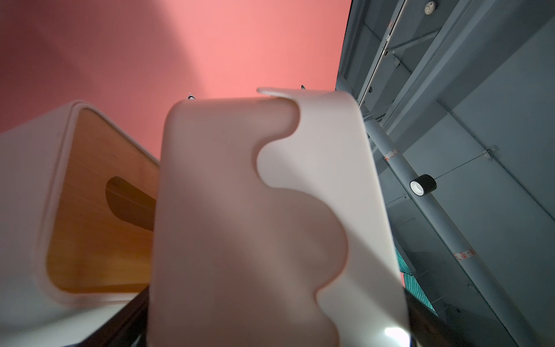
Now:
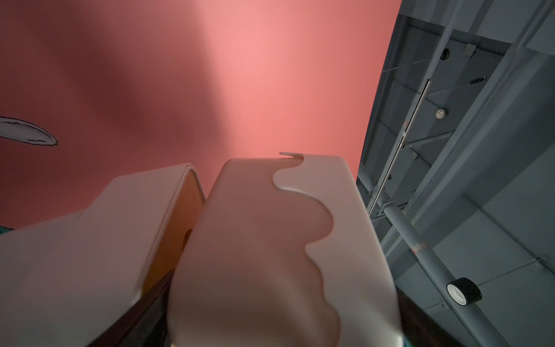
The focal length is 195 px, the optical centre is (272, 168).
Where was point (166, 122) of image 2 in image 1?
[90, 52]
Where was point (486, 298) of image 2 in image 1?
[439, 187]
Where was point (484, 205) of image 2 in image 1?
[454, 108]
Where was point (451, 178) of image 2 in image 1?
[429, 84]
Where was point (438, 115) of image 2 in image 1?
[427, 10]
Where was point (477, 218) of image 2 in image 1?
[445, 121]
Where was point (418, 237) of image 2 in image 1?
[391, 145]
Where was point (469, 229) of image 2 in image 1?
[436, 132]
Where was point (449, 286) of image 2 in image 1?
[412, 183]
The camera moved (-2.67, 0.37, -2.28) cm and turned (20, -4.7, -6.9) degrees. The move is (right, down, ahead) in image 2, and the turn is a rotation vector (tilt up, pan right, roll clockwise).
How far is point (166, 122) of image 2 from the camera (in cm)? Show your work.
Match in image 1: (90, 52)
Lens distortion: small, but non-square pixels can throw off triangulation
Depth ~ 37.8 cm
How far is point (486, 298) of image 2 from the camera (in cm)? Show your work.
Match in image 1: (439, 187)
Lens distortion: small, but non-square pixels can throw off triangulation
Depth ~ 212.9 cm
